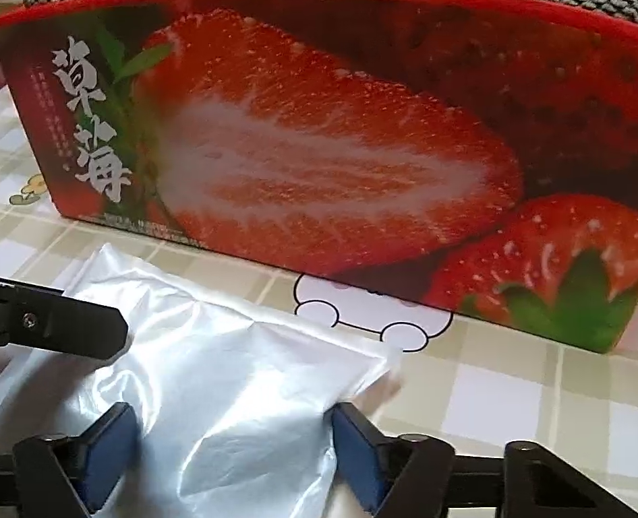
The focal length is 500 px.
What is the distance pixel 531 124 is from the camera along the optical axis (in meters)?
0.142

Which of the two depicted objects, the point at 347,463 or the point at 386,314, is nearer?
the point at 347,463

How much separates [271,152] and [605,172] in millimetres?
120

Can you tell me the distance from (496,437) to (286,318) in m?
0.094

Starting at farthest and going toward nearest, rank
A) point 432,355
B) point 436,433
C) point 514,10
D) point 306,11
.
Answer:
point 432,355 > point 436,433 > point 306,11 > point 514,10

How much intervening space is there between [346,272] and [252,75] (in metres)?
0.091

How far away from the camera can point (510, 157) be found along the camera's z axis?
153mm

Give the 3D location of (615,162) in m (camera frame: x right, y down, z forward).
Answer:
(0.094, -0.031, 0.137)

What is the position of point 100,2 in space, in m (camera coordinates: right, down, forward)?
(-0.081, -0.104, 0.167)

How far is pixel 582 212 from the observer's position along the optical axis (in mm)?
153

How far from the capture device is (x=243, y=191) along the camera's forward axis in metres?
0.207

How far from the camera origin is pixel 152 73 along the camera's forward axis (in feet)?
0.598

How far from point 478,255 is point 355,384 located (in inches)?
2.81

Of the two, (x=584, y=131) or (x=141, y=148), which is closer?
(x=584, y=131)

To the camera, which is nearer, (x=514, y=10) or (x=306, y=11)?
(x=514, y=10)

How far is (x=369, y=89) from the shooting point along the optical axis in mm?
157

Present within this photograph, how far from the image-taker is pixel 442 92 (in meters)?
0.148

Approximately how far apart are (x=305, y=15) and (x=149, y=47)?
6.6cm

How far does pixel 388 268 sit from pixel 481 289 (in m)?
0.039

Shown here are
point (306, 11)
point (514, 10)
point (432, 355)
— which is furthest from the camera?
point (432, 355)

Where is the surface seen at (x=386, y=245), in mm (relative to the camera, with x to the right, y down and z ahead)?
(27, -5, 197)

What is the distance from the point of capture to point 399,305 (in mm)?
212

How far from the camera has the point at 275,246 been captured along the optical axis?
0.728ft
